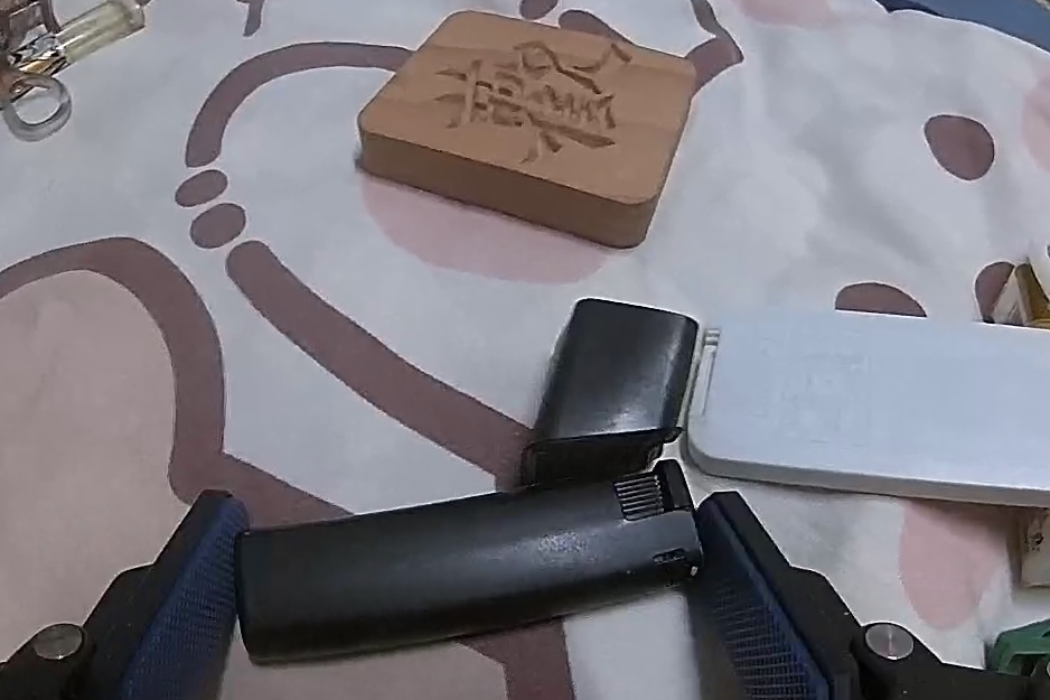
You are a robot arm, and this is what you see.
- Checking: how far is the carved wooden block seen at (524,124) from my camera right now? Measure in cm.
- Estimated at 15.9 cm.
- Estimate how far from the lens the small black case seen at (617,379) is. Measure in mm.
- Approximately 109 mm.
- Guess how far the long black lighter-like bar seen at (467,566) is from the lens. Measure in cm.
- I'd estimate 10.1 cm.
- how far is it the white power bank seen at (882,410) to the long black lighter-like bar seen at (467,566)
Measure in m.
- The distance is about 0.080 m.
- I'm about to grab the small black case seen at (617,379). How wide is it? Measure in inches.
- Maybe 0.9 in.
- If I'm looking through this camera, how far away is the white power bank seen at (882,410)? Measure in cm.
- 11.2 cm or so.
